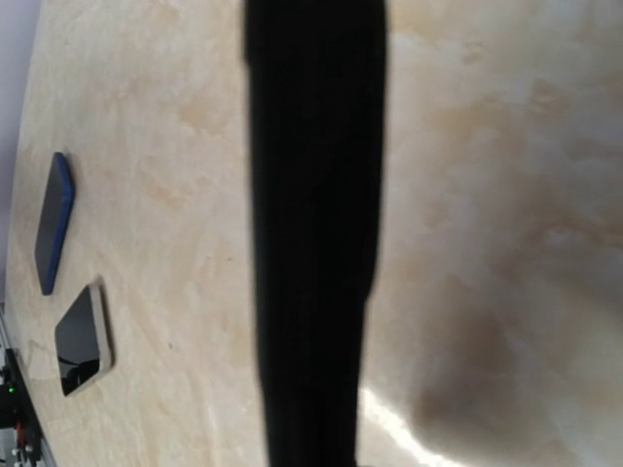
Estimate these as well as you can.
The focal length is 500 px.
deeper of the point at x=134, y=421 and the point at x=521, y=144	The point at x=134, y=421
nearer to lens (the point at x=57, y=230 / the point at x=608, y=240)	The point at x=608, y=240
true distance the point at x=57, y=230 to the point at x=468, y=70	413 millimeters
